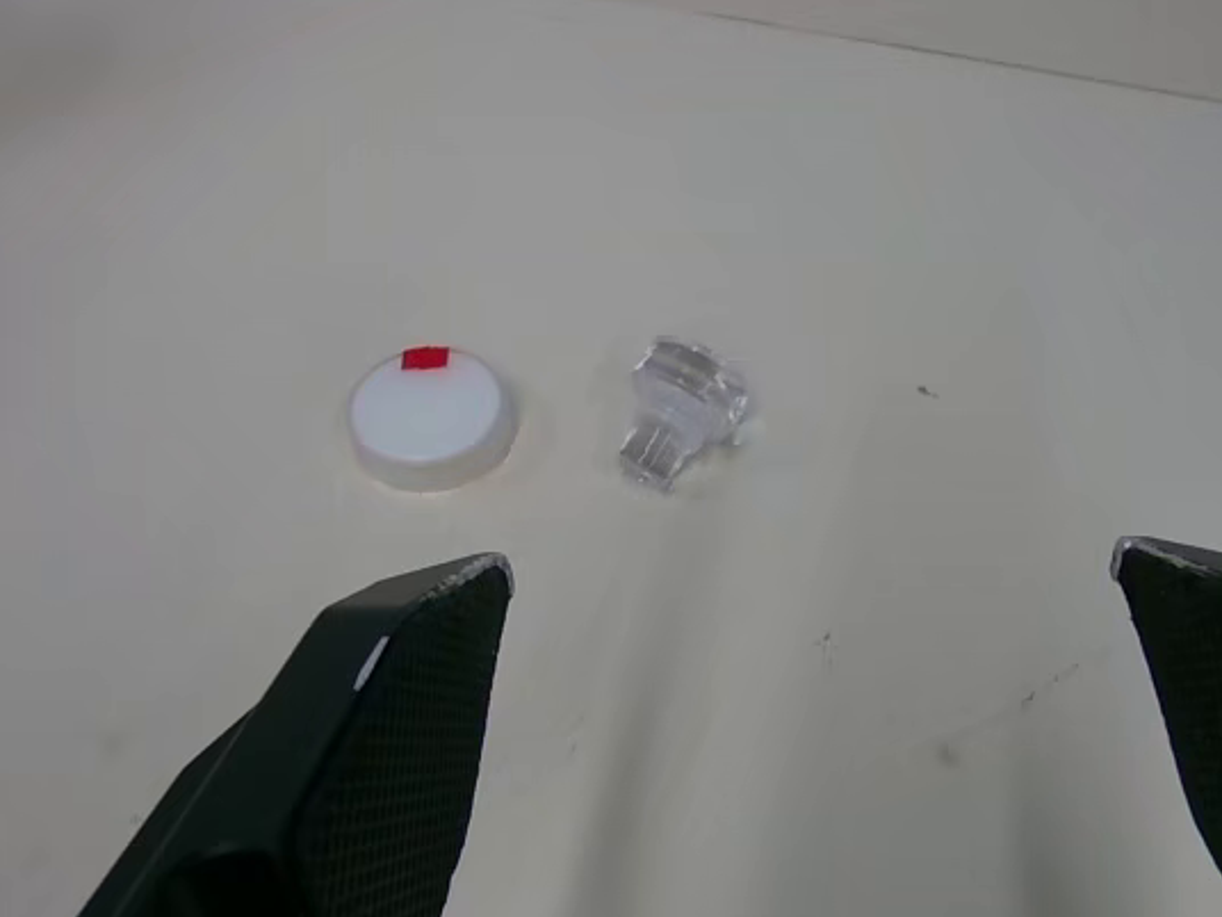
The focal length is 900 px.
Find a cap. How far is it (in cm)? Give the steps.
Pixel: (429, 416)
Opposite edges: (347, 419), (516, 419)
Span in pixels = 516 - 347 = 169 px
True span ~ 4.1 cm
Distance = focal length * true span / span in pixels = 900 * 4.1 / 169 = 21.8 cm
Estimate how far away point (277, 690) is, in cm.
6.6
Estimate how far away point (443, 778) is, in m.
0.080
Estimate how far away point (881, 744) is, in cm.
18.8
